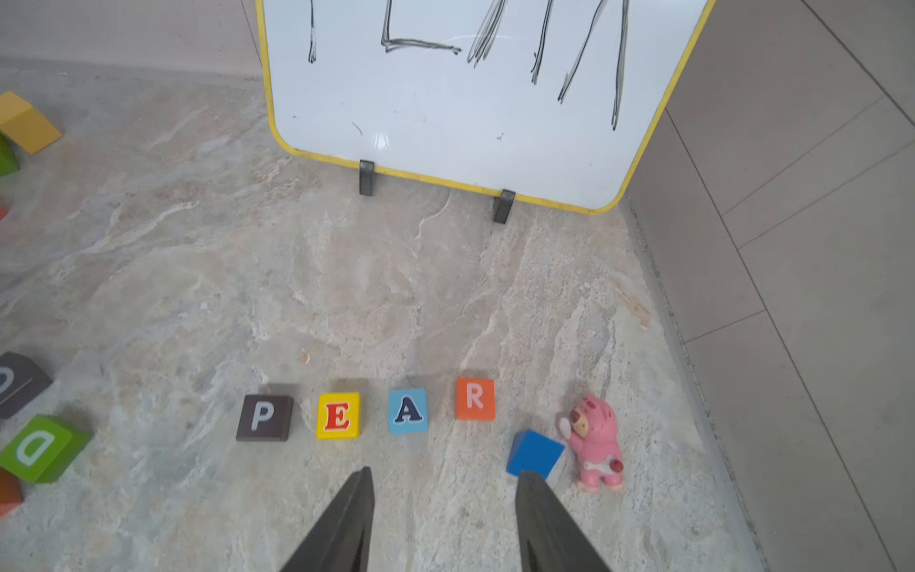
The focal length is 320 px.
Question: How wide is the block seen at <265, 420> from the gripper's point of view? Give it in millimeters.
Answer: Something like 34 millimeters.

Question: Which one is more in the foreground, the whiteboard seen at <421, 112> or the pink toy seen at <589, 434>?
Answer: It looks like the pink toy is nearer.

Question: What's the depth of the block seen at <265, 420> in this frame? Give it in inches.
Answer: 9.1 inches, roughly.

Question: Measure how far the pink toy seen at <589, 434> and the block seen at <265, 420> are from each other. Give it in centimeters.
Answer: It's about 24.2 centimeters.

